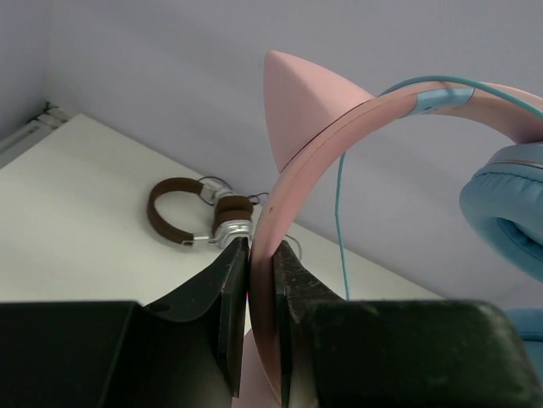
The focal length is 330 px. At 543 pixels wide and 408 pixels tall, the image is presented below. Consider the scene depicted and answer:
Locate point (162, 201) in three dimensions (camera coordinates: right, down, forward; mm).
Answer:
(-210, -13, 626)

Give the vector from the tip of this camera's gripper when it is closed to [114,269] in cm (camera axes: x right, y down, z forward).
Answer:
(-23.3, 7.4, 34.7)

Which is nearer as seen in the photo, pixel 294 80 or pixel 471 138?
pixel 294 80

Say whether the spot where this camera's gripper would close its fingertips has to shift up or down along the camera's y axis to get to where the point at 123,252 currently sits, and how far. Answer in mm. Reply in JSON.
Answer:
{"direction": "down", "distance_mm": 53}

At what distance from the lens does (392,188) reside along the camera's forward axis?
711 mm

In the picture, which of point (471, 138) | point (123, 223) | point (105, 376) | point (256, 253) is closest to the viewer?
point (105, 376)

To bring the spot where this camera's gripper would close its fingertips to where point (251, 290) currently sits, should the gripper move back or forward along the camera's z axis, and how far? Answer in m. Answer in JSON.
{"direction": "back", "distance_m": 0.025}

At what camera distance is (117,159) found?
64.2 centimetres

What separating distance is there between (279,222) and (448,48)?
561 millimetres

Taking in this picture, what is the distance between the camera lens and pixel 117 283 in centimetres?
48.4

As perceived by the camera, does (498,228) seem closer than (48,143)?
Yes

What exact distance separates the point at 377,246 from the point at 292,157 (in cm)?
74.2

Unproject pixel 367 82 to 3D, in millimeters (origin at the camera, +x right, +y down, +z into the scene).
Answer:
(165, -222, 580)

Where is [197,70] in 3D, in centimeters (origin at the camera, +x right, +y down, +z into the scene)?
(-13.9, -25.1, 59.9)

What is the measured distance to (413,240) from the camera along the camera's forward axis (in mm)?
794

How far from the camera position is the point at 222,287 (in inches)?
3.53

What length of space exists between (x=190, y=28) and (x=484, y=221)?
1.839 feet

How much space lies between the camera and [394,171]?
685 millimetres

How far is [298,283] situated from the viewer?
0.092m

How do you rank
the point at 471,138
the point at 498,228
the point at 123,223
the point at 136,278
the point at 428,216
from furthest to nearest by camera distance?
the point at 428,216 → the point at 471,138 → the point at 123,223 → the point at 136,278 → the point at 498,228

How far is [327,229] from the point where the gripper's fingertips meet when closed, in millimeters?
669

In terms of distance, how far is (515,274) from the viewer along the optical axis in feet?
2.711

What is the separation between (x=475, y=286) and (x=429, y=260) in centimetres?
16.4

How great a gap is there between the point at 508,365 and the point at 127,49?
69.3 cm

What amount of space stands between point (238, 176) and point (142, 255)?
282mm

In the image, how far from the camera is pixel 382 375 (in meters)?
0.030
